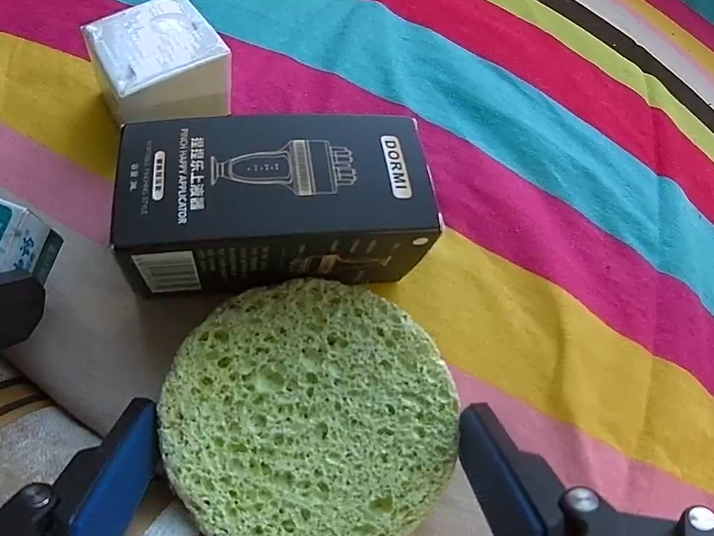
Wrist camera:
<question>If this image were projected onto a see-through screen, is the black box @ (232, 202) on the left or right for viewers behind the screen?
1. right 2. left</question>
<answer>1</answer>
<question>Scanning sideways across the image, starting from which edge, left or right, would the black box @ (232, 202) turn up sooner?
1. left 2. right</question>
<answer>1</answer>
